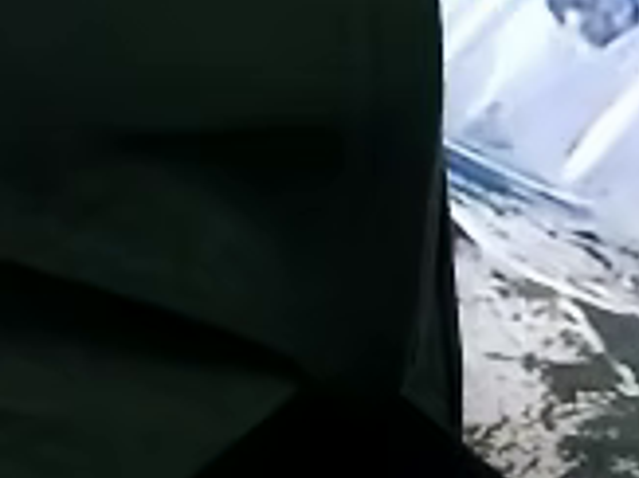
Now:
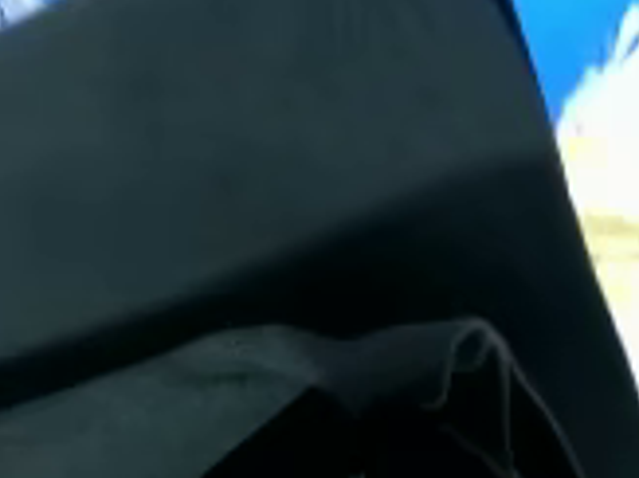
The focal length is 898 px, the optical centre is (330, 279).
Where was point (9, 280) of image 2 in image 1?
out of view
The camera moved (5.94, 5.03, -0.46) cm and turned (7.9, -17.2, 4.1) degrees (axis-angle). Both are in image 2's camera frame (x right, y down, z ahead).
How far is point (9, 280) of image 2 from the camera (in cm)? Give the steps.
In image 1: out of view, so can't triangulate
Depth ≈ 24.7 cm
